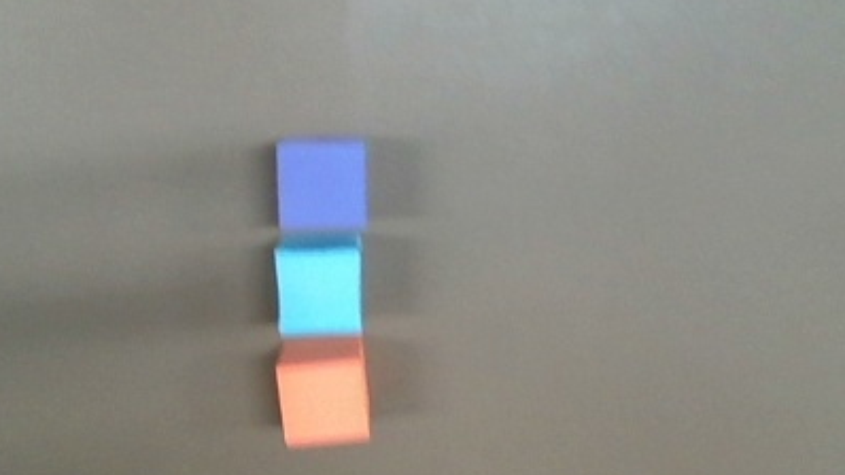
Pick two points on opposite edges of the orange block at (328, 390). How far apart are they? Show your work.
Physical span ~ 6.6 cm
Opposite edges: (278, 395), (367, 387)
Span in the image = sqrt((367 - 278)**2 + (395 - 387)**2) = 89 px
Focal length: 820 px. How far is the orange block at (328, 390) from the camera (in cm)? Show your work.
Depth = focal length * physical span / span in the image = 820 * 6.6 / 89 = 60.8 cm
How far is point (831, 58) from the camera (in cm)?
62.2
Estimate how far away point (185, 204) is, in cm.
63.4
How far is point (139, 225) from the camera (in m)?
0.64
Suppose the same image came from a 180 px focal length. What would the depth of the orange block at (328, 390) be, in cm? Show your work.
Depth = focal length * physical span / span in the image = 180 * 6.6 / 89 = 13.3 cm
